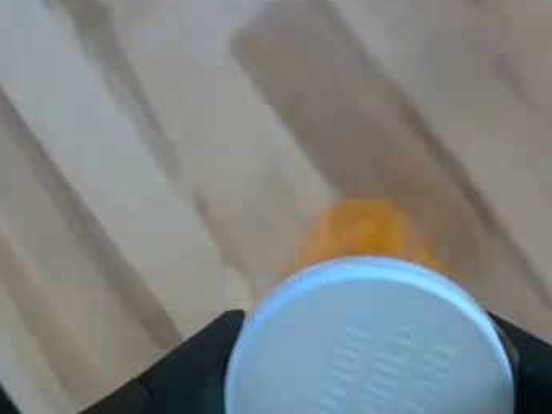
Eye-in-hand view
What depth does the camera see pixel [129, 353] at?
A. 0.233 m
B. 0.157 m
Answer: A. 0.233 m
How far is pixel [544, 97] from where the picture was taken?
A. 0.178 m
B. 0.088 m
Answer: A. 0.178 m
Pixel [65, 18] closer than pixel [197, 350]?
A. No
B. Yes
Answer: A. No
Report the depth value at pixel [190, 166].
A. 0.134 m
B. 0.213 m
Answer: B. 0.213 m
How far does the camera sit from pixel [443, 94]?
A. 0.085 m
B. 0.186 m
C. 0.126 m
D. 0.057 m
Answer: B. 0.186 m
